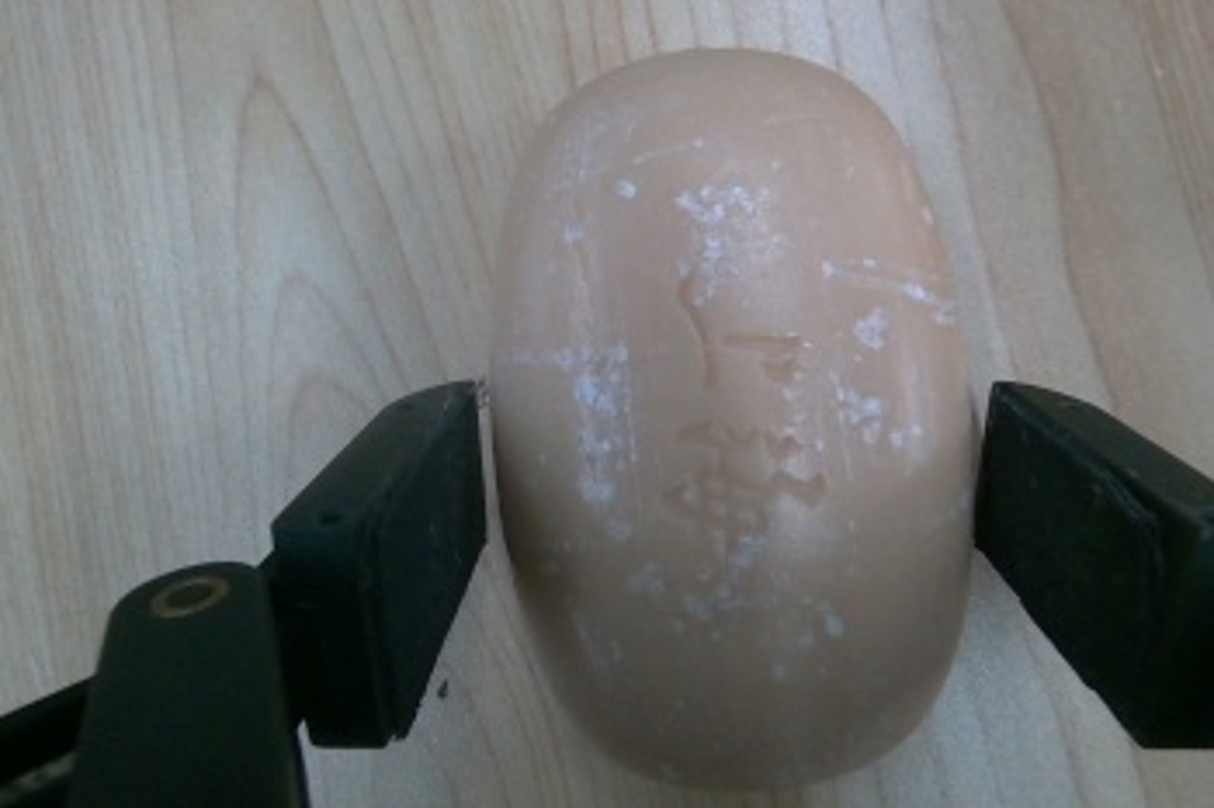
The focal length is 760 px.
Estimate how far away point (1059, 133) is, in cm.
10.9
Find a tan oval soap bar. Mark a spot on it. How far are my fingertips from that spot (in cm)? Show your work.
Where the fingertips would meet: at (730, 449), depth ≈ 11.2 cm
Tan oval soap bar: at (730, 393), depth ≈ 7.3 cm
Ahead = object depth - fingertip depth = 7.3 - 11.2 = -3.9 cm
Right of the fingertips ≈ -0.3 cm
Down from the fingertips ≈ -0.8 cm
Total distance = √(ahead² + right² + down²) = √((-3.9)² + (-0.3)² + (-0.8)²) = 4.0 cm
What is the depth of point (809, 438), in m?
0.073
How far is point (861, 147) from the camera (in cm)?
8.0
